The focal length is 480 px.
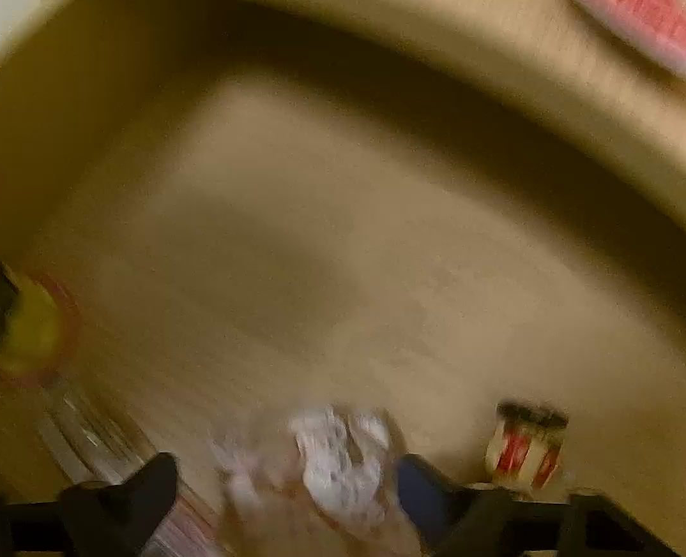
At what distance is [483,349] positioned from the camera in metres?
0.201

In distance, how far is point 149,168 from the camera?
8.76 inches

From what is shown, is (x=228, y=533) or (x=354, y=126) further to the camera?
(x=354, y=126)

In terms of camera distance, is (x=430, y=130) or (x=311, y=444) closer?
(x=311, y=444)

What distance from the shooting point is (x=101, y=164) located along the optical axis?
0.219 metres

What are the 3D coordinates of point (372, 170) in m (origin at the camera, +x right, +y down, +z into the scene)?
(0.014, -0.052, 0.227)

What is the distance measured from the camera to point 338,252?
0.213 m

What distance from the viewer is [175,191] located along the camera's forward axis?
0.219m

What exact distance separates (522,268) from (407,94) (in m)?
0.110

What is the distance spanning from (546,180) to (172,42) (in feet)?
0.667

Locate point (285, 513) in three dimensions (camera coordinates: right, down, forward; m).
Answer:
(-0.022, 0.094, 0.175)

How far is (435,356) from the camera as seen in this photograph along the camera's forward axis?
7.83 inches

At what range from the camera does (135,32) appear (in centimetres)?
18.7

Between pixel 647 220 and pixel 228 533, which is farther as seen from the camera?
pixel 647 220

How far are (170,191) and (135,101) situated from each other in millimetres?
55

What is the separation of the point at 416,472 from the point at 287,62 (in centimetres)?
22.5

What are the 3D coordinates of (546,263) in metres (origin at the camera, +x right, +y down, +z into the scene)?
(0.098, -0.010, 0.215)

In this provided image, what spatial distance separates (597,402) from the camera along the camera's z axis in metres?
0.194

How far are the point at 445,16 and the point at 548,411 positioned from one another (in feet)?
0.536

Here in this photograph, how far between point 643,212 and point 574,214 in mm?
50

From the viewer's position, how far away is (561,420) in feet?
0.622
